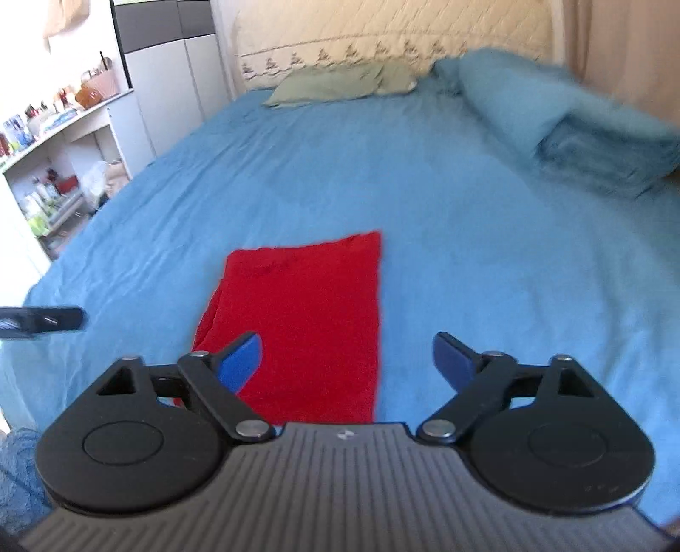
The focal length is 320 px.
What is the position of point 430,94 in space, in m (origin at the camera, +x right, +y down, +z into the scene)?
(0.368, -0.759, 1.191)

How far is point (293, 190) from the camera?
67.0cm

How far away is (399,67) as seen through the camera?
47.95 inches

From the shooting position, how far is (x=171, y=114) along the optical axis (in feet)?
3.919

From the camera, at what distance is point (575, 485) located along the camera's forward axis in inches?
1.36

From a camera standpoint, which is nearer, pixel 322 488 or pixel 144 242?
pixel 322 488

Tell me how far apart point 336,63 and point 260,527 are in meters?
1.857

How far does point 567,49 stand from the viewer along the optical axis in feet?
3.095

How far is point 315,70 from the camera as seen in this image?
135.5 centimetres

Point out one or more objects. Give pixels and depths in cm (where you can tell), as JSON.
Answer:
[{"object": "rolled blue duvet", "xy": [573, 127], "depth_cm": 51.5}, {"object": "green pillow", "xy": [340, 85], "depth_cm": 121.4}, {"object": "folded red garment", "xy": [306, 322]}, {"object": "blue bedspread", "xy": [488, 263], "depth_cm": 44.6}, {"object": "headboard", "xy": [404, 38], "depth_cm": 135.0}]

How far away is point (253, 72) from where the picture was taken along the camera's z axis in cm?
155.5

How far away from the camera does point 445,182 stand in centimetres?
62.3

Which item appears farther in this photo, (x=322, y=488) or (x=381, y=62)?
(x=381, y=62)

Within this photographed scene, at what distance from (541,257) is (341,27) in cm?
161.9

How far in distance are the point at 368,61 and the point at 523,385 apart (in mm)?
1655

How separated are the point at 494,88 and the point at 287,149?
2.108 ft

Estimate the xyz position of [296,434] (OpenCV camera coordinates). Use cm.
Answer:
(-1.0, 3.4, 5.7)

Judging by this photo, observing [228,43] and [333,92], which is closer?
[333,92]
